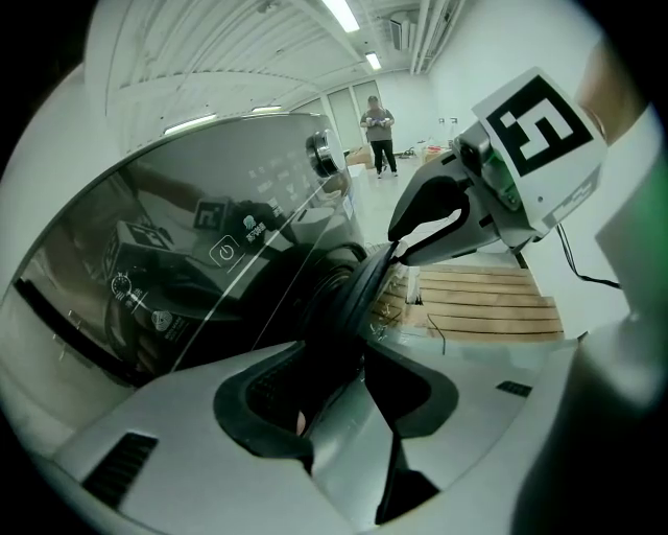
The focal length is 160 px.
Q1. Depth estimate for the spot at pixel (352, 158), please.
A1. roughly 4.350 m

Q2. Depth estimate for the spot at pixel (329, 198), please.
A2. roughly 0.209 m

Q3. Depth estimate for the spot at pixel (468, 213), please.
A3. roughly 0.113 m

